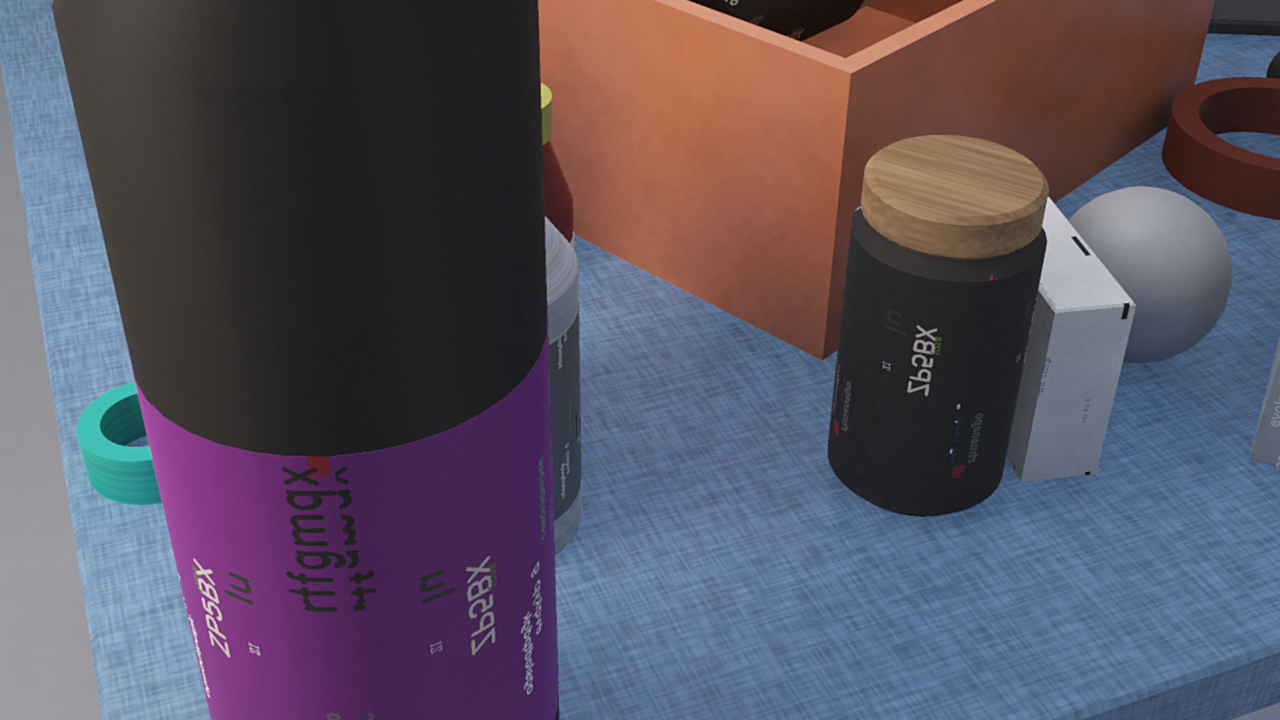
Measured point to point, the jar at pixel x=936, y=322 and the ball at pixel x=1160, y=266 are thirteen centimetres apart.
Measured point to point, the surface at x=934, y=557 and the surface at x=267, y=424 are twenty-seven centimetres apart.
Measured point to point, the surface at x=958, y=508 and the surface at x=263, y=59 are thirty-two centimetres apart.
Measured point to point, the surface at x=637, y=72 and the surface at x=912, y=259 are eighteen centimetres apart.
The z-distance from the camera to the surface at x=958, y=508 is fifty-one centimetres.
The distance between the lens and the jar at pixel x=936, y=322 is forty-six centimetres.
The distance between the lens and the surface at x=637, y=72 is fifty-nine centimetres.
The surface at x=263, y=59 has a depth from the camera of twenty-five centimetres.
